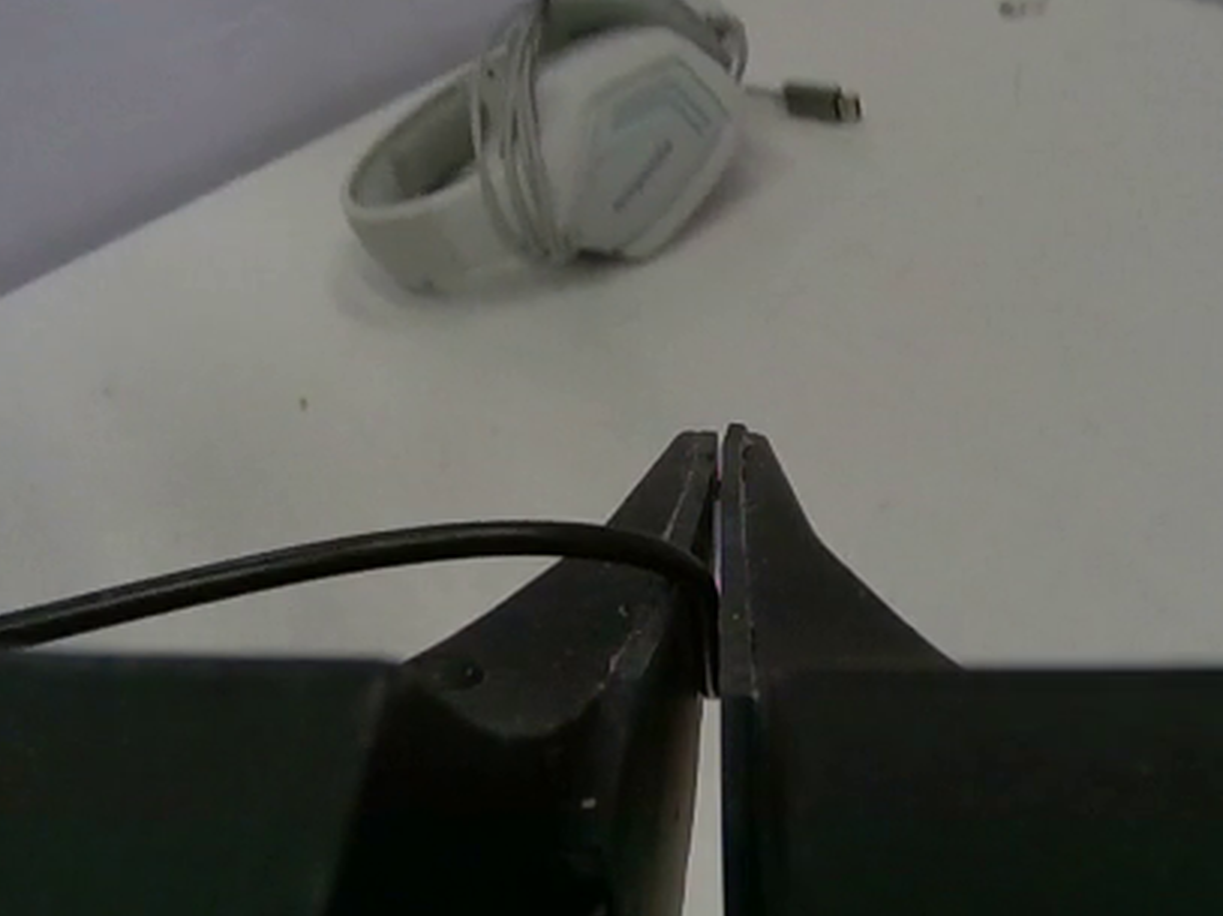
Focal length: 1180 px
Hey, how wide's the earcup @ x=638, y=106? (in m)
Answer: I'd put it at 0.089 m.
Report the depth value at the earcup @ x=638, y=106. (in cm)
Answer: Somewhere near 51.2 cm.
